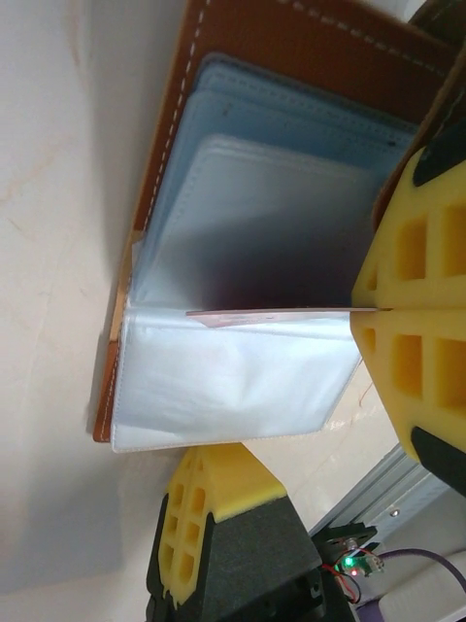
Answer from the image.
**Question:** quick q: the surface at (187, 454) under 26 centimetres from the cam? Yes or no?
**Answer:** yes

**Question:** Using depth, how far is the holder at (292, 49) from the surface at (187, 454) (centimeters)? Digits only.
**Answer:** 15.7

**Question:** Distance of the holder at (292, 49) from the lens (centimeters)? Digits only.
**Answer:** 8.1

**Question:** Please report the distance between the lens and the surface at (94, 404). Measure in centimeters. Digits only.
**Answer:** 14.4

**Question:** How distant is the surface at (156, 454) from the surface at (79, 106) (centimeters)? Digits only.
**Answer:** 14.8

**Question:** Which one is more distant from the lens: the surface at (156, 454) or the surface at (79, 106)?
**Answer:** surface at (156, 454)

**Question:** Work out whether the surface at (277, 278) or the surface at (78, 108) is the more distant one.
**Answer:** surface at (277, 278)

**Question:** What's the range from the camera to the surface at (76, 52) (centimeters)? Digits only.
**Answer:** 7.5

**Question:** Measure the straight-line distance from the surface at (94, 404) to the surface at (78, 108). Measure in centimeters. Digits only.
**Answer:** 10.3

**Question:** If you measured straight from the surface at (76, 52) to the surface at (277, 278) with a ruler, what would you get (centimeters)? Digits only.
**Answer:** 7.2

